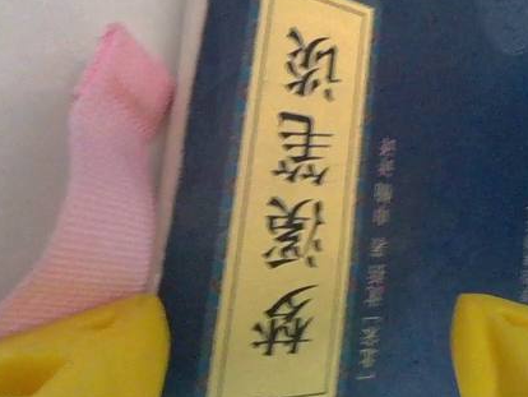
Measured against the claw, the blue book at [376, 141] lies right.
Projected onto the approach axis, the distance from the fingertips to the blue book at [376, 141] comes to 3.7 cm.
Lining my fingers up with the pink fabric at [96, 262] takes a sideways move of 3.6 cm to the left.
